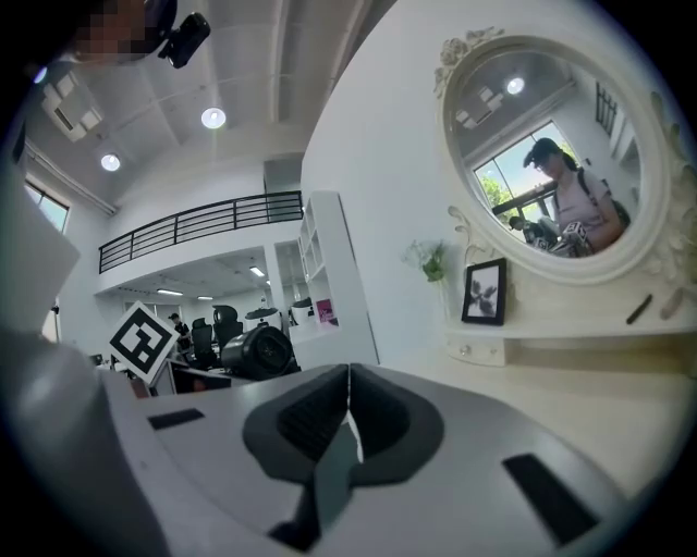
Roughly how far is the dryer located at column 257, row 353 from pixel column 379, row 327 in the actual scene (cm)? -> 105.4 centimeters
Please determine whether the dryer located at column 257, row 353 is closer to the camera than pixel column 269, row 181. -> yes
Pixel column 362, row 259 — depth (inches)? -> 47.7 inches
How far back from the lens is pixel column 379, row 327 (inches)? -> 44.9 inches
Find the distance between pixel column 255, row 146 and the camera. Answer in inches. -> 131.2 inches
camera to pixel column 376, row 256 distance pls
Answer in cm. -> 100.0 centimeters
